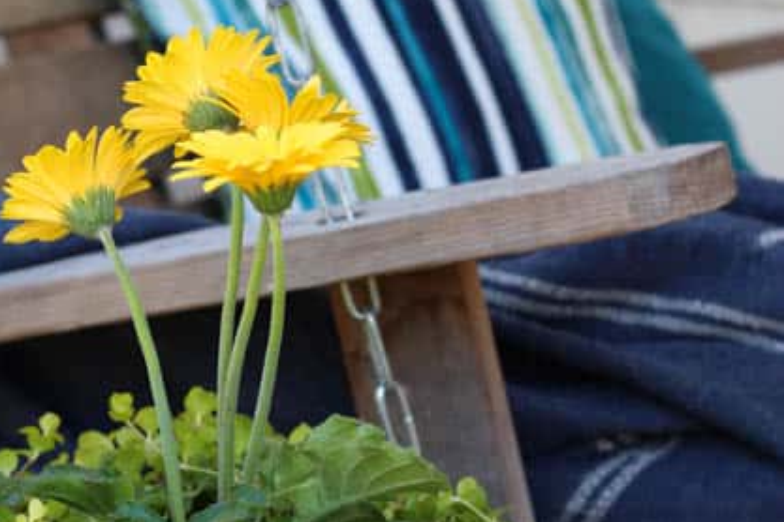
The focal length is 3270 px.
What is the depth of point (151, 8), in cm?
261.6
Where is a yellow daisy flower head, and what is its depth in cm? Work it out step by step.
Position in the image: (275, 141)
Edge pixels: (175, 166), (360, 121)
Span in the image = sqrt((360 - 175)^2 + (166 - 121)^2) = 190 px
Physical span: about 8.0 cm
Depth = focal length * physical span / span in the image = 3270 * 8.0 / 190 = 137.7 cm
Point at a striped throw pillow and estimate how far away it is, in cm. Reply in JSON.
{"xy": [408, 6], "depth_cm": 267.9}
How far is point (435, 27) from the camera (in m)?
2.687
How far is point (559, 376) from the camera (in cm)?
206.9
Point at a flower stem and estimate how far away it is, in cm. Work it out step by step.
Position in the image: (228, 331)
Edge pixels: (220, 500), (235, 188)
Span in the image = sqrt((235 - 220)^2 + (500 - 188)^2) = 312 px
Physical span: about 14.1 cm
Depth = focal length * physical span / span in the image = 3270 * 14.1 / 312 = 147.8 cm
